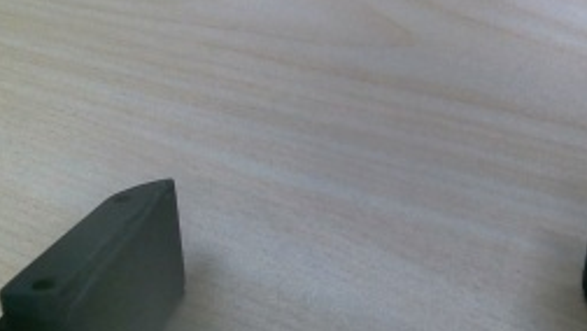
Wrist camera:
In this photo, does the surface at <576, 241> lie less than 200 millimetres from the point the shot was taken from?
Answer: Yes.
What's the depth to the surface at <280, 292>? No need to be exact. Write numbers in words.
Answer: One hundred three millimetres.
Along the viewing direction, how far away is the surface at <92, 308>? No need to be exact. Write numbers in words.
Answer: Sixty-four millimetres.
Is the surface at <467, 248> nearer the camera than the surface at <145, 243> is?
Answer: No.
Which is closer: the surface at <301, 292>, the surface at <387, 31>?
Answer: The surface at <301, 292>.
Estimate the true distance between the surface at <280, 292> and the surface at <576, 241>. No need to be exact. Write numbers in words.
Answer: Sixty-four millimetres.
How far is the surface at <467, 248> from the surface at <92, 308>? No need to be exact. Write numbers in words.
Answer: Seventy-four millimetres.
